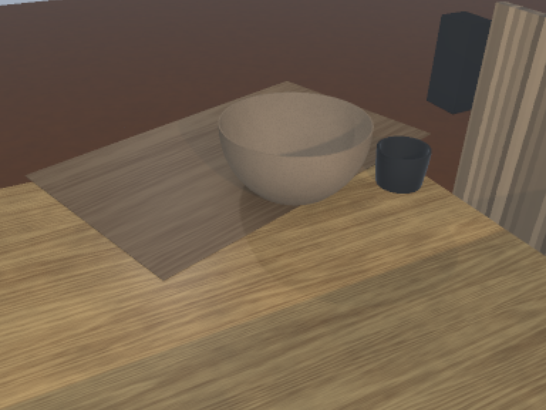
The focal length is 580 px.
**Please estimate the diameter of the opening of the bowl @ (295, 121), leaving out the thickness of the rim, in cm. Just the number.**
19.3

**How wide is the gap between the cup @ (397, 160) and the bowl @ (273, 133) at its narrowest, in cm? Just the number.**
1.6

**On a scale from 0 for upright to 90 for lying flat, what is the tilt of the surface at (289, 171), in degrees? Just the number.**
7

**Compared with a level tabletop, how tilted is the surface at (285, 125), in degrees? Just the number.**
67

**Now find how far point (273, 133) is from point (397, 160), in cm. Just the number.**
19.0

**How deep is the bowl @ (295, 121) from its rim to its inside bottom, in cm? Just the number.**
8.6

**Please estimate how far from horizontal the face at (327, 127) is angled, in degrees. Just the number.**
70

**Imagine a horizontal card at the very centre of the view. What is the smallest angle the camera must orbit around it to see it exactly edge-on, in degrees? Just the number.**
32

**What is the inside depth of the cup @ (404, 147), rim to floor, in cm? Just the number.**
4.5

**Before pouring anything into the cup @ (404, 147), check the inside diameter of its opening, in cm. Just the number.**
6.5

